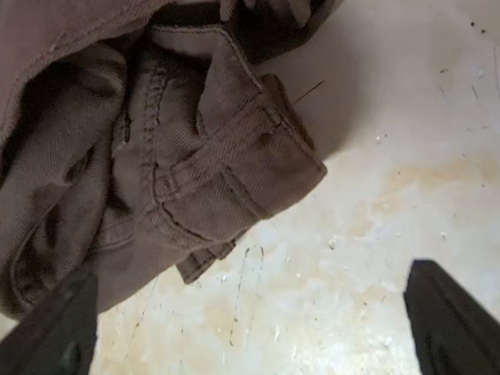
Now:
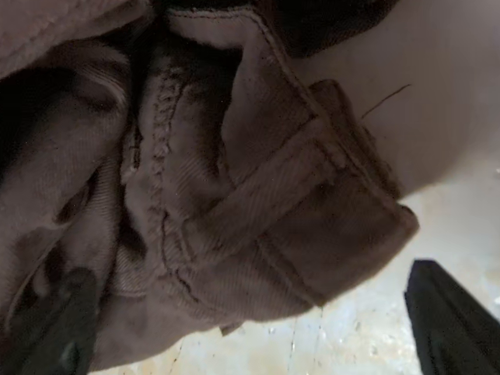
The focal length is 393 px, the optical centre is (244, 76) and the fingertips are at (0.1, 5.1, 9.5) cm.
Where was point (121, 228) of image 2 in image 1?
[108, 194]
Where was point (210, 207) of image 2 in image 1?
[191, 154]
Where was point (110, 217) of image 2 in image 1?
[101, 183]
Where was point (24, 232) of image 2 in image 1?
[39, 185]
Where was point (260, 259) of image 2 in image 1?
[224, 185]
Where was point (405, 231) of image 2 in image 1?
[317, 168]
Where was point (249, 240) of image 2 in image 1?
[217, 172]
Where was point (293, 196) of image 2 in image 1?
[247, 140]
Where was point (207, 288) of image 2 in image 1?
[185, 213]
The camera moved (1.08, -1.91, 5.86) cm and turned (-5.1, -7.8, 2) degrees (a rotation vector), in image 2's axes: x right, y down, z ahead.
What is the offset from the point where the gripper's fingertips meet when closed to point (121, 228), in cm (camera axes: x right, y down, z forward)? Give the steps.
In image 1: (108, 194)
Lens distortion: small
Without the rotation = (108, 194) rotated by (5.1, 7.8, -2) degrees = (171, 157)
Parallax in y = 157 - 228 = -71 px
Pixels from centre = 157 - 76 = 81 px
Depth = (focal length * move down - pixels from centre * move ahead) / parallax = (393 * (-1.91) - 81 * 5.86) / (-71) = (-750.63 - 474.66) / (-71) = -1225.29 / (-71) = 17.3 cm
Right of the camera ≈ -5.4 cm
Down from the camera ≈ 6.3 cm
From the fingertips = (right, down, depth) - fingertips = (-5.4, 6.3, 17.3) - (0.1, 5.1, 9.5) = (-5.5, 1.2, 7.8) cm
Between the fingers? no
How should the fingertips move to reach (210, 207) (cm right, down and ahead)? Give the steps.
In image 1: (191, 154)
Lens distortion: small
Without the rotation = (191, 154) rotated by (5.1, 7.8, -2) degrees = (247, 118)
Parallax in y = 118 - 207 = -89 px
Pixels from centre = 118 - 76 = 42 px
Depth = (focal length * move down - pixels from centre * move ahead) / parallax = (393 * (-1.91) - 42 * 5.86) / (-89) = (-750.63 - 246.12) / (-89) = -996.75 / (-89) = 11.2 cm
Right of the camera ≈ -1.0 cm
Down from the camera ≈ 3.5 cm
From the fingertips = (right, down, depth) - fingertips = (-1.0, 3.5, 11.2) - (0.1, 5.1, 9.5) = (-1.1, -1.6, 1.7) cm
Between the fingers? no
